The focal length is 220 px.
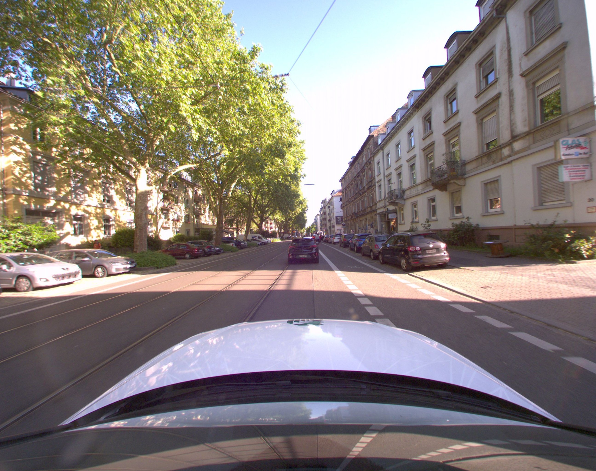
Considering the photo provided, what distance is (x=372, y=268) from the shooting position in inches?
400

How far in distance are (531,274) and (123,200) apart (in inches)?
1387

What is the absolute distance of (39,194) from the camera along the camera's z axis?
17.6 meters

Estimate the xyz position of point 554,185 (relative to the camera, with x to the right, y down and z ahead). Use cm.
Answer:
(1055, -200, 932)

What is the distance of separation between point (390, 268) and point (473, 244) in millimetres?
6700

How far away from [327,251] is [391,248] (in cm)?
1074

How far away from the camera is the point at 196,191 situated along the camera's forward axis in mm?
45611

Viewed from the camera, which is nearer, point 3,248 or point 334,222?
point 3,248

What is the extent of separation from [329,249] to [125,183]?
25.8 m

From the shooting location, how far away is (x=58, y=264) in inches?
367

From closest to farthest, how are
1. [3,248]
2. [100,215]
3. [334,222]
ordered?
[3,248] → [100,215] → [334,222]

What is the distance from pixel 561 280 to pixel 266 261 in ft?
40.1

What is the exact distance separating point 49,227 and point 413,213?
3201 cm

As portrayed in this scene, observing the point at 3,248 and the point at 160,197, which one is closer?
the point at 3,248

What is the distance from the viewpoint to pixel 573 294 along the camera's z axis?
4767 millimetres

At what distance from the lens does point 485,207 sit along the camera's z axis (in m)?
12.9

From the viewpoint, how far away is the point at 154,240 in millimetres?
26918

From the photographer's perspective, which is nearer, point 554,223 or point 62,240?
point 554,223

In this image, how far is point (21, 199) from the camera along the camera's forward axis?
16.6 m

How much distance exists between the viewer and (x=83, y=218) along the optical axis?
72.2 ft

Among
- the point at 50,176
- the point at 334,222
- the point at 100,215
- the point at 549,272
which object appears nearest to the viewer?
the point at 549,272

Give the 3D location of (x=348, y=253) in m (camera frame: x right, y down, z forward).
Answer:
(3.84, 1.56, 18.58)

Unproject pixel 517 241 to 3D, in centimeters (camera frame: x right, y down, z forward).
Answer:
(1051, 34, 1087)
